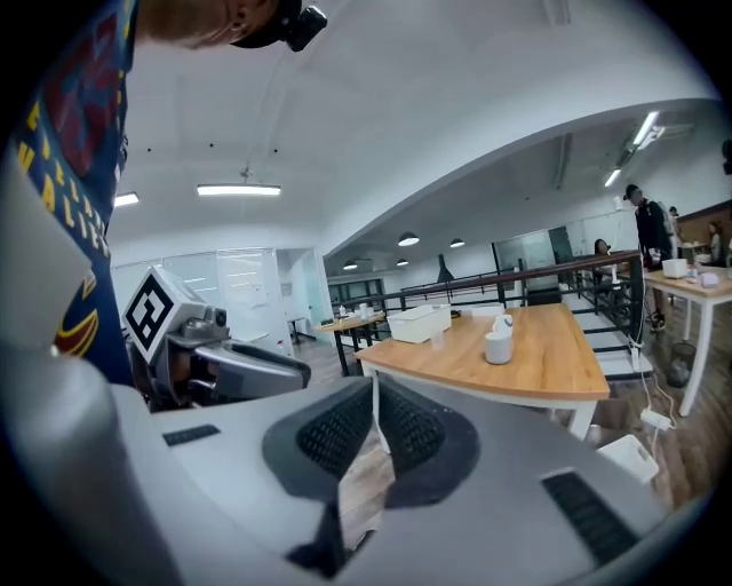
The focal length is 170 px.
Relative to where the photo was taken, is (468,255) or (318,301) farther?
(468,255)

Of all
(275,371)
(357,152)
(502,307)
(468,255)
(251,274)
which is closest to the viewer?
(275,371)

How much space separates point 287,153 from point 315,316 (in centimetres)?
355.3

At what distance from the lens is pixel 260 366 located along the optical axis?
4.79 inches

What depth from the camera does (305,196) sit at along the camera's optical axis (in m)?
3.418

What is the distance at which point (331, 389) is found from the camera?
83 millimetres

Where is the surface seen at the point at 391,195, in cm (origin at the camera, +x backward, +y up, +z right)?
(-218.0, 132.2, 25.8)

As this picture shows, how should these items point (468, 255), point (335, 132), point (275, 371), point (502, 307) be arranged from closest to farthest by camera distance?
point (275, 371) < point (502, 307) < point (335, 132) < point (468, 255)

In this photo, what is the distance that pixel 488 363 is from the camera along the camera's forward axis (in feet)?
1.636

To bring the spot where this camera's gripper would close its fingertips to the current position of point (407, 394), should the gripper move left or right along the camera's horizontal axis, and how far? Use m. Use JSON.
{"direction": "right", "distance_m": 0.025}

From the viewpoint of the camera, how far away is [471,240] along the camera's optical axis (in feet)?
19.004

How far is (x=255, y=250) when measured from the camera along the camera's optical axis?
299.1cm

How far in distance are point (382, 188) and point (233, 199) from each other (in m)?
2.801

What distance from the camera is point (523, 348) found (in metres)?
0.506

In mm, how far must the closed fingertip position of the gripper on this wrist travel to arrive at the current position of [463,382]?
499

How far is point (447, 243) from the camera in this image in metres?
6.328

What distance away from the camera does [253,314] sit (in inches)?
112.36

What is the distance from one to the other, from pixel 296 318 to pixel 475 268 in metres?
6.684

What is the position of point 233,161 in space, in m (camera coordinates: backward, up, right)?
(-2.000, 2.163, -2.320)

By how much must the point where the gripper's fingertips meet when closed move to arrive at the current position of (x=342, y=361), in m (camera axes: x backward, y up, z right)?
(-2.102, -0.884, -0.401)

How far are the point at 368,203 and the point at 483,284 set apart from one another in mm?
2025

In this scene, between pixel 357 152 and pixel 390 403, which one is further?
pixel 357 152

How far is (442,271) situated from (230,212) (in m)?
3.851

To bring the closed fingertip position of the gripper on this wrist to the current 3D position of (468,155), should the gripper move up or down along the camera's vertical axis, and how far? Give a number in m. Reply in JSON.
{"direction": "up", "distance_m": 1.420}

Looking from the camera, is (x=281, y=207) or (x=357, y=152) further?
(x=281, y=207)

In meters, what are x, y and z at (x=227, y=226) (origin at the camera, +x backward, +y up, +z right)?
(-2.617, 1.259, -2.804)

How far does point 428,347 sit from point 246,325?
10.748ft
